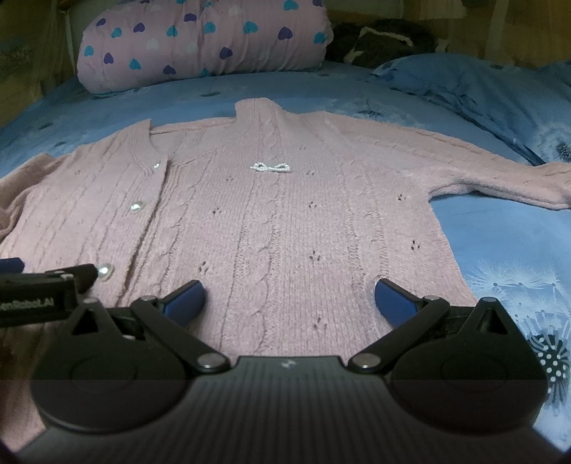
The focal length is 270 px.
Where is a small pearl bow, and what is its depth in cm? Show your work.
Pixel: (277, 168)
Edge pixels: (250, 167), (289, 167)
Span in the image = 289 - 250 = 39 px
Actual span ≈ 3.7 cm
Depth = focal length · actual span / span in the image = 270 · 3.7 / 39 = 25.6 cm
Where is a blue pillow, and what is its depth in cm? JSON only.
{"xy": [481, 85], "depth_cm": 41.8}
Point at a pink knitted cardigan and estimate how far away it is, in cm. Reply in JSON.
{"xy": [285, 221], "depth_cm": 17.7}
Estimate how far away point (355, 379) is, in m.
0.049
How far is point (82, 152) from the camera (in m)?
0.296
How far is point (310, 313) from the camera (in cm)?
12.2
